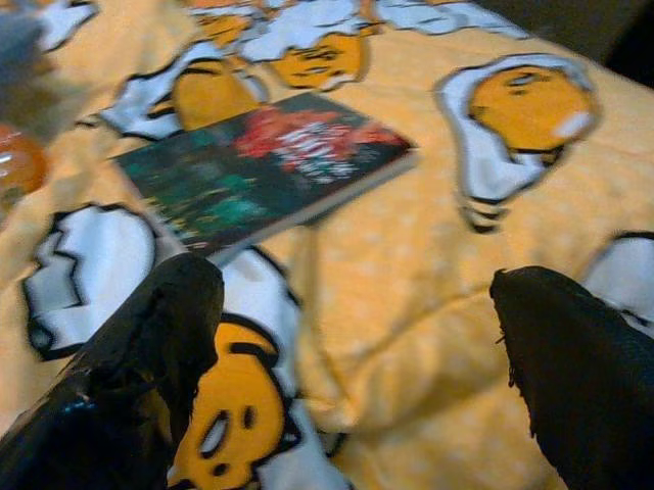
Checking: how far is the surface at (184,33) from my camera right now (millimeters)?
Roughly 395 millimeters.
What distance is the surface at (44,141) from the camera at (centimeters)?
Roughly 33.6 centimeters.
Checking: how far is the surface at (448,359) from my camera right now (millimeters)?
Roughly 265 millimeters.
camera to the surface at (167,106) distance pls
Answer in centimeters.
Roughly 35.0 centimeters.
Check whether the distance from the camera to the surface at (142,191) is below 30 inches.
Yes.
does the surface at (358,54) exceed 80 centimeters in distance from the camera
No.
